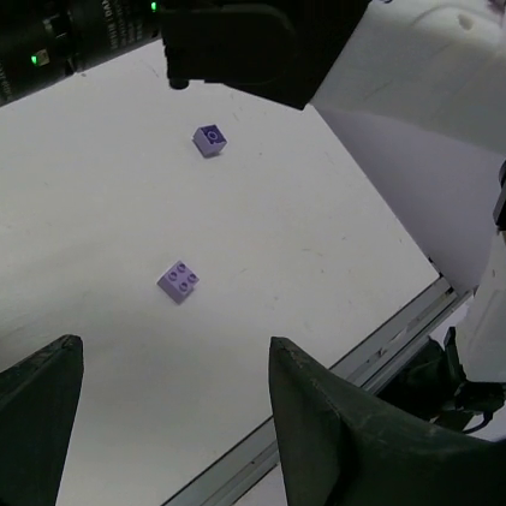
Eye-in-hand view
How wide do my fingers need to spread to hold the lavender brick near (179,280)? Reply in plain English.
1.5in, roughly.
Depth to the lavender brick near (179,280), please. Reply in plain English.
The depth is 20.1in.
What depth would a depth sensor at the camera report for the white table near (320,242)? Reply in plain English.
I'd estimate 26.2in.
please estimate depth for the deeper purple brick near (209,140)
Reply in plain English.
I'd estimate 24.6in.
